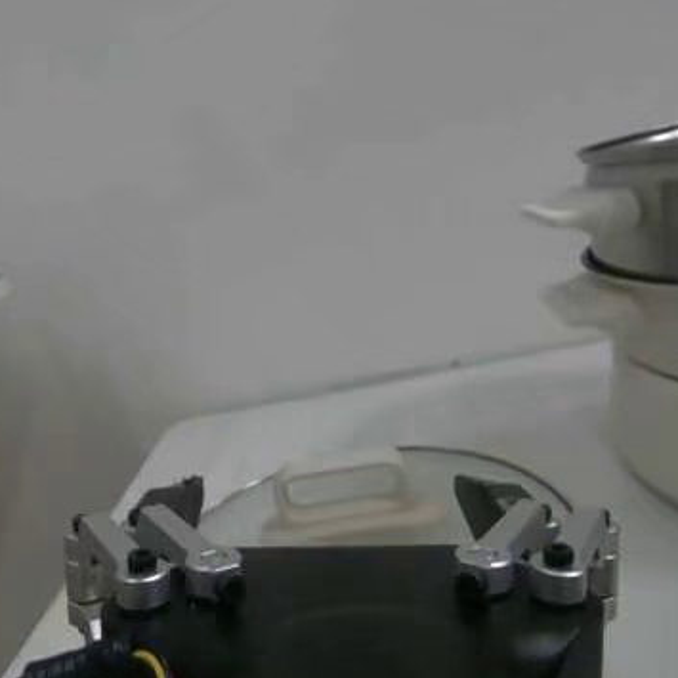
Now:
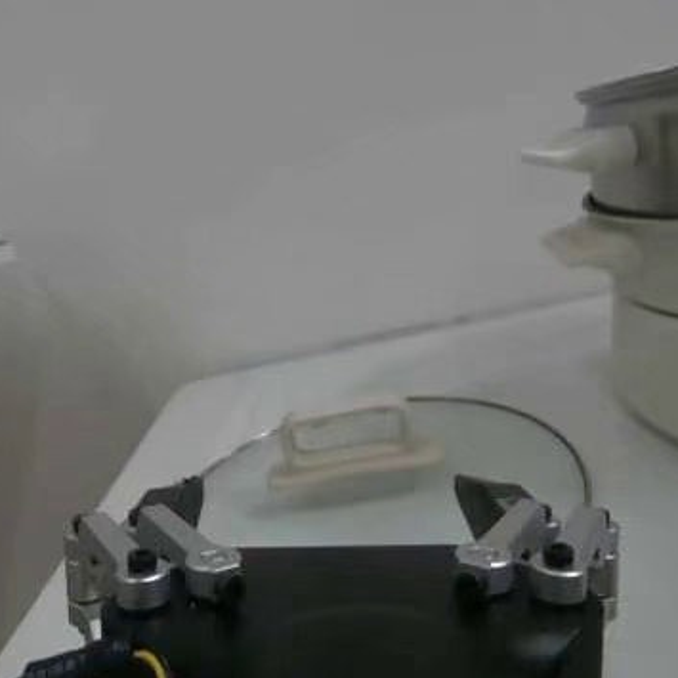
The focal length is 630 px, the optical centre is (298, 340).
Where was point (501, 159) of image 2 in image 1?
[498, 206]
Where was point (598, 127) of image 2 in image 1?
[600, 188]
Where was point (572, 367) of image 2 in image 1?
[568, 419]
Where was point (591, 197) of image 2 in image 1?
[590, 253]
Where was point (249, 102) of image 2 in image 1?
[248, 143]
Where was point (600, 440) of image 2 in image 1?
[599, 500]
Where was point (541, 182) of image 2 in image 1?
[537, 229]
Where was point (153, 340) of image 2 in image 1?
[145, 378]
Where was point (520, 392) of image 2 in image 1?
[516, 444]
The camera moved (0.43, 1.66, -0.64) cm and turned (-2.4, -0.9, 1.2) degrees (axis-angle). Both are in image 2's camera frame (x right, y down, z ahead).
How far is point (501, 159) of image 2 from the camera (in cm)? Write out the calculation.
Same point in image 1: (498, 206)
Lens distortion: small
Without the rotation = (498, 206) rotated by (2.4, 0.9, -1.2) degrees = (508, 173)
Disparity in y = 173 - 159 = 14 px
Pixels from centre = 173 - 340 = -167 px
Depth = (focal length · move down - pixels from centre · move ahead) / disparity = (630 · 1.66 - (-167) · (-0.64)) / 14 = (1045.8 - 106.88) / 14 = 938.92 / 14 = 67.1 cm
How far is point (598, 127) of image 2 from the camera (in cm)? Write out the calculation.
Same point in image 1: (600, 188)
Lens distortion: small
Without the rotation = (600, 188) rotated by (2.4, 0.9, -1.2) degrees = (612, 152)
Disparity in y = 152 - 127 = 25 px
Pixels from centre = 152 - 340 = -188 px
Depth = (focal length · move down - pixels from centre · move ahead) / disparity = (630 · 1.66 - (-188) · (-0.64)) / 25 = (1045.8 - 120.32) / 25 = 925.48 / 25 = 37.0 cm
